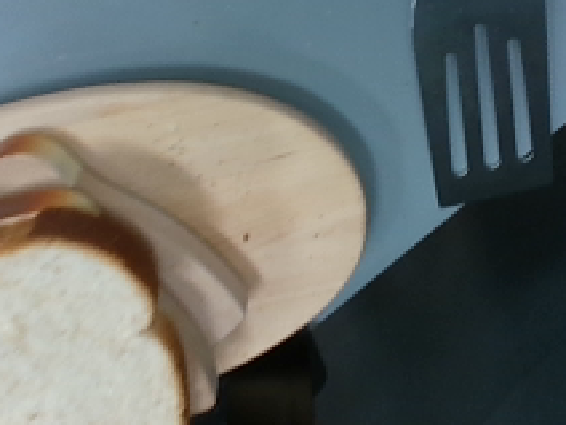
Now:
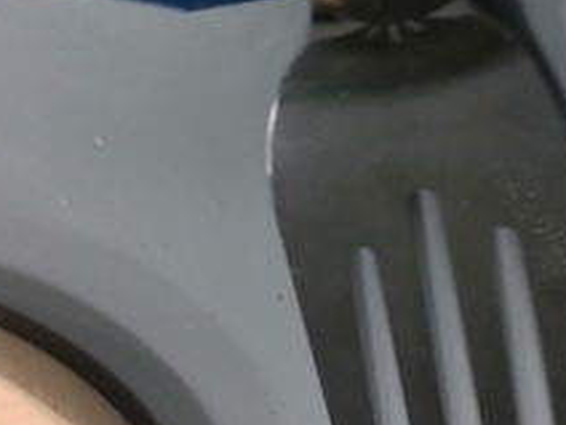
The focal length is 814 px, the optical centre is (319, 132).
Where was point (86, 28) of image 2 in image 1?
out of view
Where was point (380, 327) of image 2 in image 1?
[455, 92]
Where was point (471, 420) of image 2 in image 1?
[494, 135]
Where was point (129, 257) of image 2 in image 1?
[337, 68]
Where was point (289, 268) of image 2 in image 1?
[415, 66]
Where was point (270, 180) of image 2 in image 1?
[409, 25]
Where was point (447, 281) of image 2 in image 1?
[486, 66]
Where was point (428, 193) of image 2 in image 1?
[480, 25]
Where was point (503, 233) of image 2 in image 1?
[512, 42]
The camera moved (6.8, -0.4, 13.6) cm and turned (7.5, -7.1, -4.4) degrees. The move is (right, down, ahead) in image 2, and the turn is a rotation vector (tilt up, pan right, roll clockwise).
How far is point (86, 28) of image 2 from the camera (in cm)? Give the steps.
Same point in image 1: out of view, so can't triangulate
Estimated depth ≈ 11.3 cm
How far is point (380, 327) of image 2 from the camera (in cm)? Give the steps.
Same point in image 1: (455, 92)
Lens distortion: small
Corrected for the turn = (455, 92) rotated by (-7.5, 7.1, 4.4) degrees = (561, 214)
Disparity in x = 561 − 380 = 181 px
Pixels from centre = 561 − 319 = 242 px
Depth = (focal length × move right − pixels from centre × move ahead) / disparity = (814 × 6.8 − 242 × 13.6) / 181 = (5535.2 − 3291.2) / 181 = 2244 / 181 = 12.4 cm
